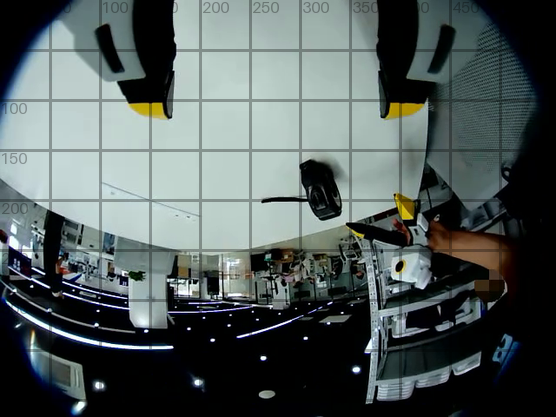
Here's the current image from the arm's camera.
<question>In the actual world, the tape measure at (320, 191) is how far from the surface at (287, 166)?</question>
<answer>0.07m</answer>
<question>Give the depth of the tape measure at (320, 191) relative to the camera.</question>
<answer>0.29m</answer>
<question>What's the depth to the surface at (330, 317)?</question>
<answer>4.83m</answer>
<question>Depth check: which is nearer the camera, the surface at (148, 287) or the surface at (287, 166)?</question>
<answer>the surface at (287, 166)</answer>
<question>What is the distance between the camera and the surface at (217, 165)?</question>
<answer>0.29m</answer>
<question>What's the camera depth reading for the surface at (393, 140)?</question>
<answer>0.25m</answer>
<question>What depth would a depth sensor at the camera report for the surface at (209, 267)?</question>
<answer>4.97m</answer>
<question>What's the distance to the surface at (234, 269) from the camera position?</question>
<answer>5.19m</answer>
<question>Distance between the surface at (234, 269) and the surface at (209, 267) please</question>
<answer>0.77m</answer>
